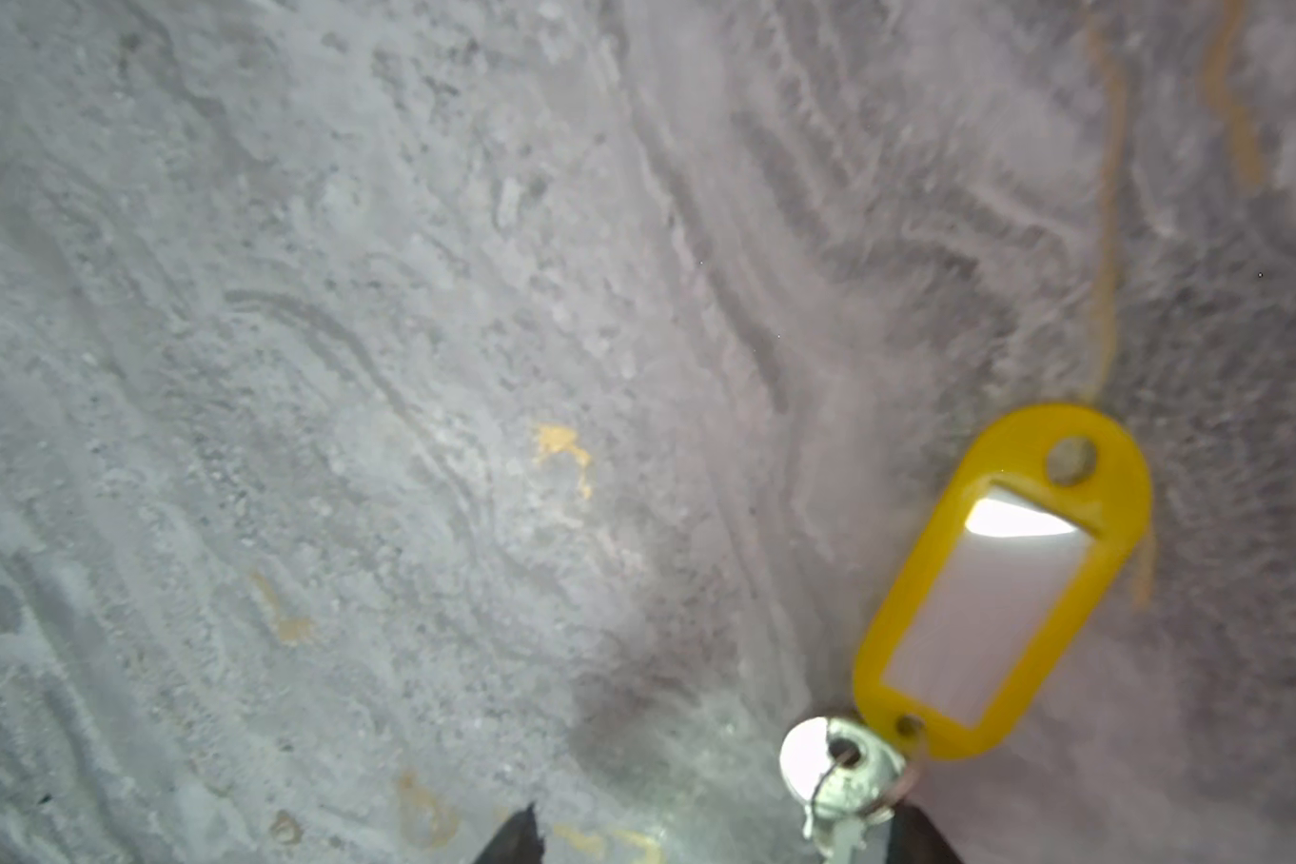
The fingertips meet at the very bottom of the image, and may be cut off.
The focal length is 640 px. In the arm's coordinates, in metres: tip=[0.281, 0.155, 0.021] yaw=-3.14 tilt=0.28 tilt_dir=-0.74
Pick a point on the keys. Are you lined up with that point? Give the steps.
Keys: at (969, 617)
Going straight down, the gripper lands at: (716, 797)
Error right in the picture ≈ 0.034 m
Error up in the picture ≈ 0.036 m
Picture right, in the arm's axes = (cos(yaw), sin(yaw)) = (cos(-3.14), sin(-3.14)) = (-1.000, -0.002)
Picture up, in the arm's axes = (-sin(yaw), cos(yaw)) = (0.002, -1.000)
Move = error right × picture right + error up × picture up = 0.034 × (-1.000, -0.002) + 0.036 × (0.002, -1.000) = (-0.034, -0.036) m
Goal = tip + move = (0.281, 0.155) + (-0.034, -0.036) = (0.247, 0.119) m
Length of the move = √((-0.034)² + (-0.036)²) = 0.050 m
Lined up (within 0.02 m)? 0.050 ≥ 0.02, so no
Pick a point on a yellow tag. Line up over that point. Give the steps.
Yellow tag: at (1107, 536)
Going straight down, the gripper lands at: (716, 797)
Error right in the picture ≈ 0.049 m
Error up in the picture ≈ 0.048 m
Picture right, in the arm's axes = (cos(yaw), sin(yaw)) = (cos(-3.14), sin(-3.14)) = (-1.000, -0.002)
Picture up, in the arm's axes = (-sin(yaw), cos(yaw)) = (0.002, -1.000)
Move = error right × picture right + error up × picture up = 0.049 × (-1.000, -0.002) + 0.048 × (0.002, -1.000) = (-0.049, -0.048) m
Goal = tip + move = (0.281, 0.155) + (-0.049, -0.048) = (0.232, 0.107) m
Length of the move = √((-0.049)² + (-0.048)²) = 0.069 m
Lined up before the move (within 0.02 m)? 0.069 ≥ 0.02, so no
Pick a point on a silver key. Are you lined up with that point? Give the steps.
Silver key: at (840, 783)
Going straight down, the gripper lands at: (716, 797)
Error right in the picture ≈ 0.020 m
Error up in the picture ≈ 0.007 m
Picture right, in the arm's axes = (cos(yaw), sin(yaw)) = (cos(-3.14), sin(-3.14)) = (-1.000, -0.002)
Picture up, in the arm's axes = (-sin(yaw), cos(yaw)) = (0.002, -1.000)
Move = error right × picture right + error up × picture up = 0.020 × (-1.000, -0.002) + 0.007 × (0.002, -1.000) = (-0.020, -0.007) m
Goal = tip + move = (0.281, 0.155) + (-0.020, -0.007) = (0.261, 0.148) m
Length of the move = √((-0.020)² + (-0.007)²) = 0.021 m
Lined up (within 0.02 m)? 0.021 ≥ 0.02, so no
